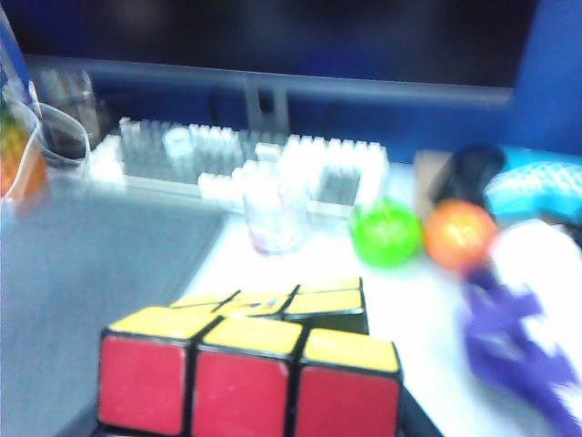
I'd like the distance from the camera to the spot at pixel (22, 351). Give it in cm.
39.9cm
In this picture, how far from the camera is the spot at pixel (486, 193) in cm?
50.1cm
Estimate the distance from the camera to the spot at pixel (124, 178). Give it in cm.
62.8cm
